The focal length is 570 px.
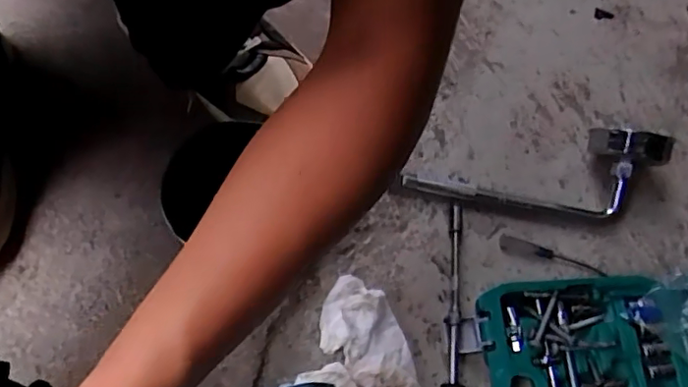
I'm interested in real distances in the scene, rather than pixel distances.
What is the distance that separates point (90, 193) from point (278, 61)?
0.22m

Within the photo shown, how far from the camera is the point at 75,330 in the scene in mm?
494

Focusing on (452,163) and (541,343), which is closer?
(541,343)

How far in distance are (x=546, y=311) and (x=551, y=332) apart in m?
0.02

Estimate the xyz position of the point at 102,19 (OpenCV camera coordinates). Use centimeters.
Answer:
(-26.7, -19.3, 62.8)

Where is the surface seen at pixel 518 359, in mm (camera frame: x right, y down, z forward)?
(156, 148, 507)

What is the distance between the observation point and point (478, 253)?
1.829 ft

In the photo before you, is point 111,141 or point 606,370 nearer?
point 606,370

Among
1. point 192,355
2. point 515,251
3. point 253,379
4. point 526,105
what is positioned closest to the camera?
point 192,355

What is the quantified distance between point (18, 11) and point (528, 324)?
2.040 ft

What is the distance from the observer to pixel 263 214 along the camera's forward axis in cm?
27.8

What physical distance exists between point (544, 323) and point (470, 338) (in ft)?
0.22

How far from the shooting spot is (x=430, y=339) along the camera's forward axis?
522 millimetres

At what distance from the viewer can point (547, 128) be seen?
2.015 feet

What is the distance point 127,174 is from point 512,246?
0.39 metres

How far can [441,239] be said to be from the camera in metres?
0.56

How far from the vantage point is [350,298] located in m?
0.51

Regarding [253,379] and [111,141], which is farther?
[111,141]

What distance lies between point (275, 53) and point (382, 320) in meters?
0.28

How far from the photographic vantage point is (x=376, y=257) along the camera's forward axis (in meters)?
0.54

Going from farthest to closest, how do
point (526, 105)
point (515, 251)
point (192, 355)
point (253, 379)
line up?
1. point (526, 105)
2. point (515, 251)
3. point (253, 379)
4. point (192, 355)

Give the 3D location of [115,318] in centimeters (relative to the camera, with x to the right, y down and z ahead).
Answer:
(-19.9, 10.9, 49.5)

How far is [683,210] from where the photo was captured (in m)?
0.60
